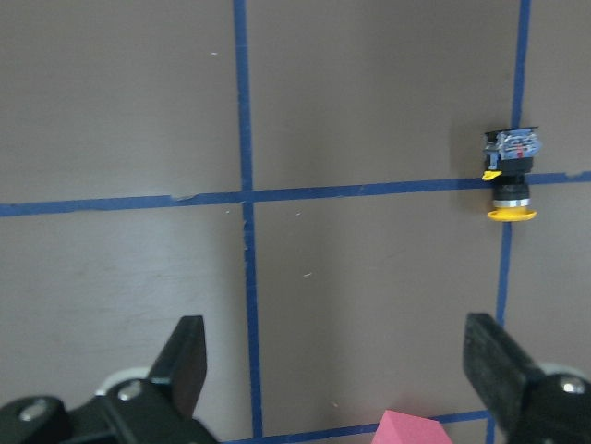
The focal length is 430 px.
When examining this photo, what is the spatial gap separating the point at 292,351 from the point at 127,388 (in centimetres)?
31.8

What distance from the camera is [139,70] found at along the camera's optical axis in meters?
0.345

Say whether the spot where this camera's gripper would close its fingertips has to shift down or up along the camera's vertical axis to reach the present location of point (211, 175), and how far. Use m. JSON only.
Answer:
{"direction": "up", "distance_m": 0.077}

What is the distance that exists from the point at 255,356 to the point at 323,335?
6.6 cm

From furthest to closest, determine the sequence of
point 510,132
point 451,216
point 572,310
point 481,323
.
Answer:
point 572,310, point 451,216, point 510,132, point 481,323

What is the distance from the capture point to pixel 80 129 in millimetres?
348

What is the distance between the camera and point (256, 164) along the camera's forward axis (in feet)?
1.209

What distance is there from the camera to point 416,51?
14.36 inches

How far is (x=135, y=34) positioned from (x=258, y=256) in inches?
8.09

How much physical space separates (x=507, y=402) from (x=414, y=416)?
34.8cm

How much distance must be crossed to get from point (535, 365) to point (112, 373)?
375 millimetres

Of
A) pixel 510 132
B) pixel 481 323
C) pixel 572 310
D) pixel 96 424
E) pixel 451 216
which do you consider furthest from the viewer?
pixel 572 310

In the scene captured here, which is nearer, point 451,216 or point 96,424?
point 96,424

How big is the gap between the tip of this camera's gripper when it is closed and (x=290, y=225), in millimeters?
226

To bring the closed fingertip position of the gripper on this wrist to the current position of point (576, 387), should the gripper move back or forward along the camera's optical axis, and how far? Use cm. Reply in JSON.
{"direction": "back", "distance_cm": 6.2}

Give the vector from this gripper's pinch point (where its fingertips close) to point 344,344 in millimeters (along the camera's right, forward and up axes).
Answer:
(28, 249, -78)

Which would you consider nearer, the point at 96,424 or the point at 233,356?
the point at 96,424

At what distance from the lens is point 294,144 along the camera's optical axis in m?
0.369

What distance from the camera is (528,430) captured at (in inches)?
3.08

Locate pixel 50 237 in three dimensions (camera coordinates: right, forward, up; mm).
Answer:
(-212, 361, -14)

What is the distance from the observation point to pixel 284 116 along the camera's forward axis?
364 millimetres

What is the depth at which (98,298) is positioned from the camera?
1.230 ft

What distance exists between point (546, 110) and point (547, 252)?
5.22 inches

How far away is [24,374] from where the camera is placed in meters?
0.380

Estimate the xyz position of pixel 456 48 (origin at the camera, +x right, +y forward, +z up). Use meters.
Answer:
(0.131, 0.368, 0.147)

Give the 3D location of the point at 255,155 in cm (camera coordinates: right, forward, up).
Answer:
(-4.0, 36.7, 5.5)
